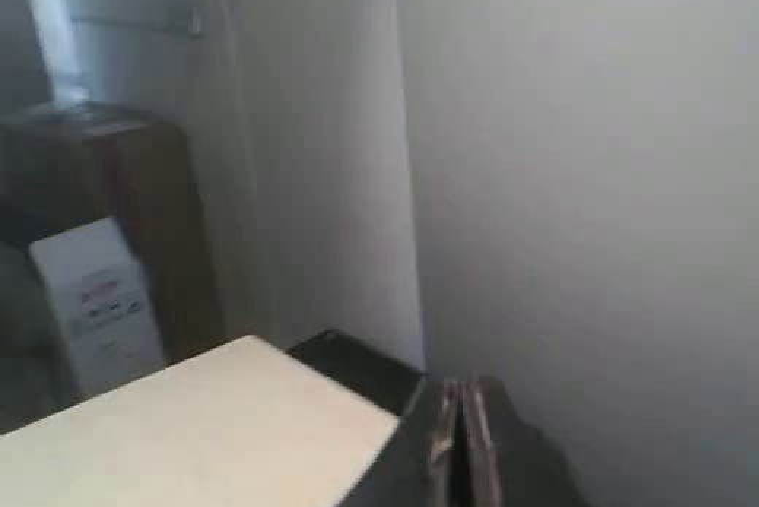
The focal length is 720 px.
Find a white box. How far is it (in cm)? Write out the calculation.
Position in the image: (95, 300)
Edges: (56, 320), (147, 291)
Apparent span = sqrt((147 - 56)**2 + (320 - 291)**2) = 96 px
Physical span ~ 14.9 cm
Distance = focal length * physical span / apparent span = 720 * 14.9 / 96 = 111.8 cm
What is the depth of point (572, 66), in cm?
58.6
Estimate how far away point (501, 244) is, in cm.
71.0
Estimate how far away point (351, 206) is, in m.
0.905
